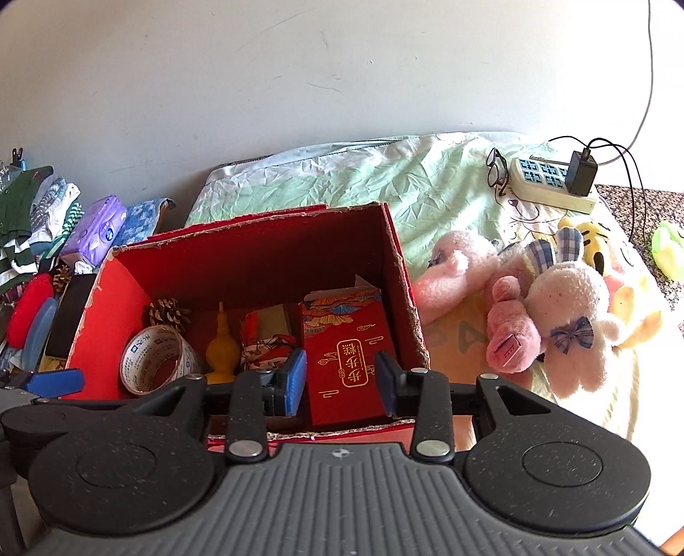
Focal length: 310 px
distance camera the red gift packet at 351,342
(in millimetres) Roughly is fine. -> 289 millimeters
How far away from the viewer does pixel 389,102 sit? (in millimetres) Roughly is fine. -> 560 millimeters
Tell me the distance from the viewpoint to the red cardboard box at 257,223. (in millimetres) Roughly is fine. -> 280 millimeters
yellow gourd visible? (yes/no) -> Yes
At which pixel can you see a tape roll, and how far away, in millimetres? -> 156,359, 324 millimeters
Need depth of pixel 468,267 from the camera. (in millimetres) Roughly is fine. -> 307 millimeters
